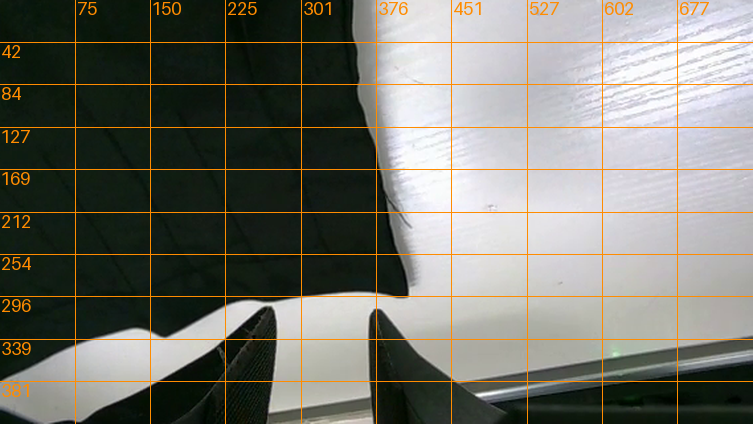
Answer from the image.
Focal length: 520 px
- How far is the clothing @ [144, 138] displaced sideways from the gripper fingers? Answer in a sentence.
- Measured sideways from the fingers, the position of the clothing @ [144, 138] is 92 millimetres to the left.
